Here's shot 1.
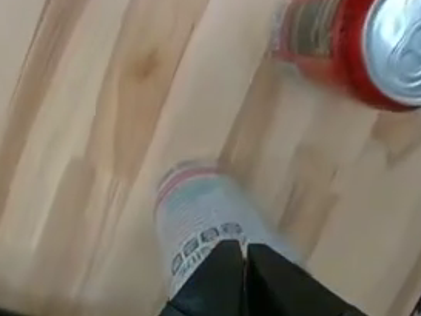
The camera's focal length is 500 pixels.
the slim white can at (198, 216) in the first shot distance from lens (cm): 21.7
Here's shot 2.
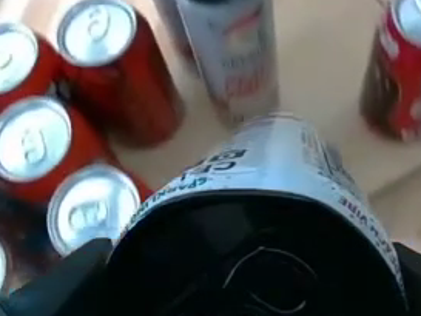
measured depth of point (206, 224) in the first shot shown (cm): 20.6
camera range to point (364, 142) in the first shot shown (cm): 33.9
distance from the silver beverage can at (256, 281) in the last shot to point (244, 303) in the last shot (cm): 0.5
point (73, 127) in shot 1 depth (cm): 30.4
